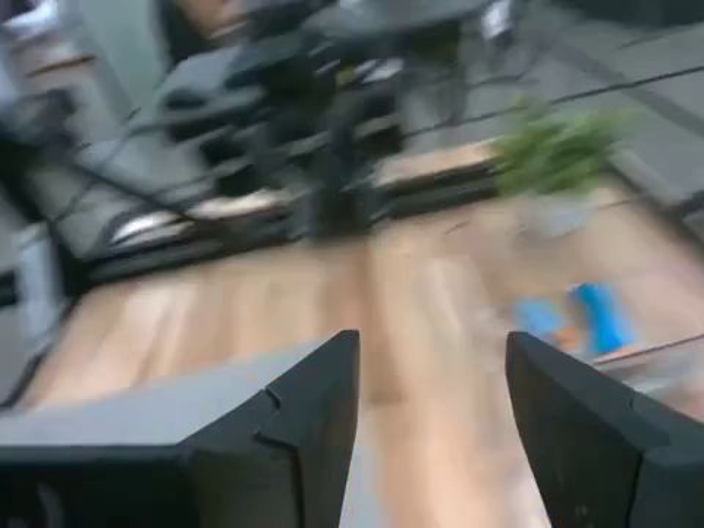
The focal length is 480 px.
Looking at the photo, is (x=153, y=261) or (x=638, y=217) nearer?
(x=638, y=217)

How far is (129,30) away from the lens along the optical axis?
3.641 metres

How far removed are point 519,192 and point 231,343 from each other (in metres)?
0.349

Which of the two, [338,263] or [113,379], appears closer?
[113,379]

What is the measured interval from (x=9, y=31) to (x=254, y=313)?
4.137 m

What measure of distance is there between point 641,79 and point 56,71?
415.4cm

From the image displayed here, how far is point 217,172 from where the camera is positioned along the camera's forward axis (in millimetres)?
436

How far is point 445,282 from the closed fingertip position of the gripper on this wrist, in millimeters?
437

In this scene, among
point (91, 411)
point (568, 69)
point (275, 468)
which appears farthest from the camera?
point (568, 69)

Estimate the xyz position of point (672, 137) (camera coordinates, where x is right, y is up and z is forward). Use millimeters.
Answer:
(1663, 659, 2332)

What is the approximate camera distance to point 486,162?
0.706m

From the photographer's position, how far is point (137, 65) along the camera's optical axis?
375.8 cm

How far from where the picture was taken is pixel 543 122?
1.486ft

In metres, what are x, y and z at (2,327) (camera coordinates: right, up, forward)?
(-0.467, -0.086, 0.670)

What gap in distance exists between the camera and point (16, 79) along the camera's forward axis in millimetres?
3681

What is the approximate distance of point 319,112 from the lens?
1.379ft

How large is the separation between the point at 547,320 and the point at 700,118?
9.179ft

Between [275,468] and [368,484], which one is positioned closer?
[275,468]

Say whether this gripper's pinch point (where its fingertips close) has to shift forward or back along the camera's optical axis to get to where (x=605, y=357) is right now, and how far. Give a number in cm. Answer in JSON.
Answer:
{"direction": "forward", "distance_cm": 25.4}

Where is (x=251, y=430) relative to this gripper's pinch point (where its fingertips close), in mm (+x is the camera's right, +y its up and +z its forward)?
(-32, -3, -45)

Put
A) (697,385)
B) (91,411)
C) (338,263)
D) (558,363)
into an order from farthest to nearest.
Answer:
(338,263) > (91,411) > (697,385) > (558,363)

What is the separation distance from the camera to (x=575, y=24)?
384.3cm

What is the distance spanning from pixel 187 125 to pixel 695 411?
1040mm

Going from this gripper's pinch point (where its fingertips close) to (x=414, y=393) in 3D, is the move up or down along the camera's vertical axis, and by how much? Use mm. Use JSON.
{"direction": "down", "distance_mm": 98}

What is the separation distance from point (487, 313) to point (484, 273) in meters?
0.063

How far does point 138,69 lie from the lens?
377.5 centimetres

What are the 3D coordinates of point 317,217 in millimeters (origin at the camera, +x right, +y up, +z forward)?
(-44, 61, 638)
